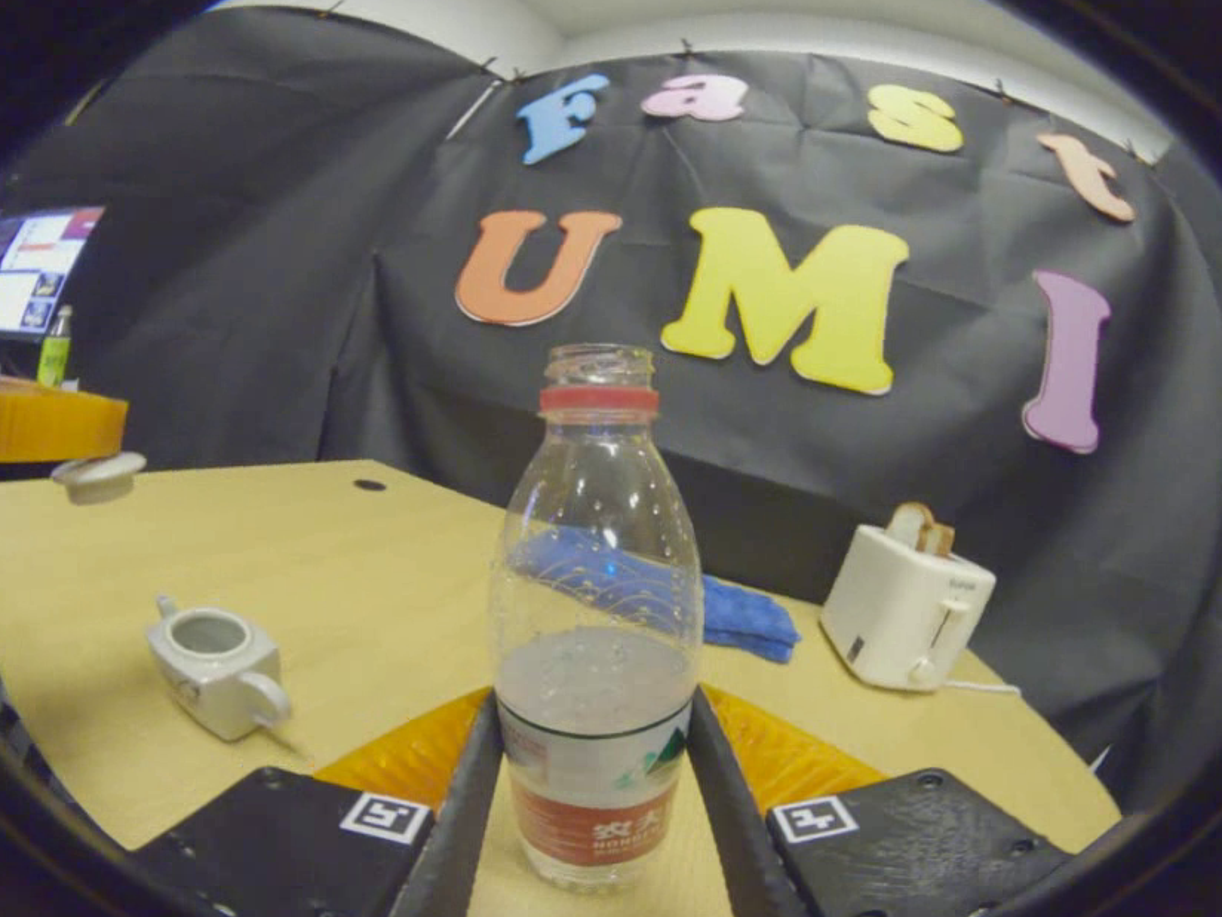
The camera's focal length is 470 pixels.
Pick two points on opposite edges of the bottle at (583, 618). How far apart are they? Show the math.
True span ≈ 5.4 cm
Endpoints: (490, 618), (702, 618)
Span in the image = 702 - 490 = 212 px
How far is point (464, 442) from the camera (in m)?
0.81
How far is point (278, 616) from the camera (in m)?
0.30
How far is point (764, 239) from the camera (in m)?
0.61
